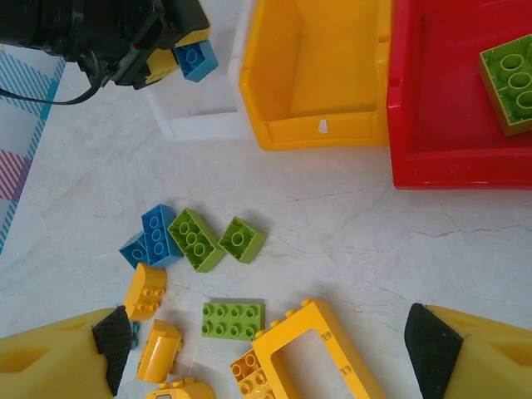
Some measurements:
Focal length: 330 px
If the green brick at column 509, row 79 had to be moved to sit on the centre marker, should it go left or right?
Answer:
left
A crop window starts centred on the image; to move it farther from the green brick at column 509, row 79, should it slide right or left?
Answer:
left
